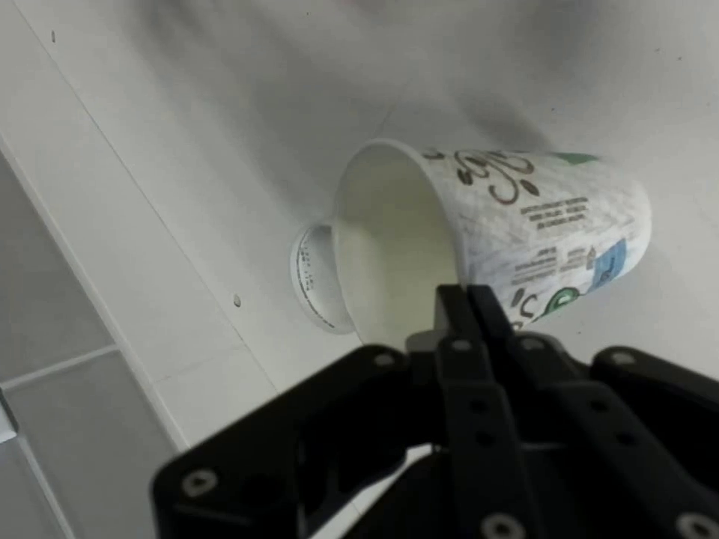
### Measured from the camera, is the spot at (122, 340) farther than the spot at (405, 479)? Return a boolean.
true

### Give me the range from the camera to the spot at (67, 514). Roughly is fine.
~411 mm

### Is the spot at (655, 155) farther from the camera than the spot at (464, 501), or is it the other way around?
the spot at (655, 155)

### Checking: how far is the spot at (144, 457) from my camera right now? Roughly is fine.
~459 mm

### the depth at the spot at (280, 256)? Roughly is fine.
~486 mm

